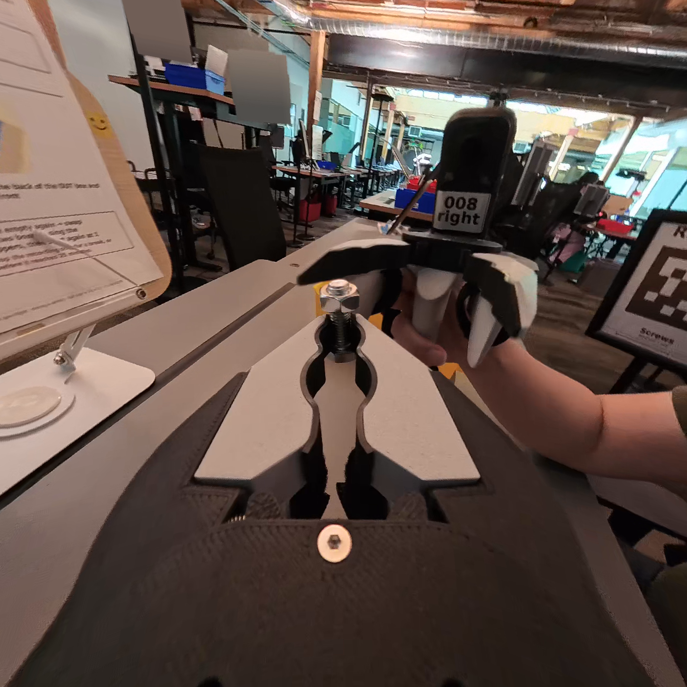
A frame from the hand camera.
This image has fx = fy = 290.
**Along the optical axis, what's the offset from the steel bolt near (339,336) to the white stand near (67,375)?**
25 cm

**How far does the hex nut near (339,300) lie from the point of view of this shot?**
12 cm

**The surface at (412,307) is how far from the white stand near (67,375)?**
45 cm

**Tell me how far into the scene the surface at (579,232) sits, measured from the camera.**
365 cm

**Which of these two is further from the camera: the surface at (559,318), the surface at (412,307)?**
the surface at (559,318)

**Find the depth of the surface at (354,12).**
445 cm

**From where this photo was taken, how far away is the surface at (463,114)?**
19 cm

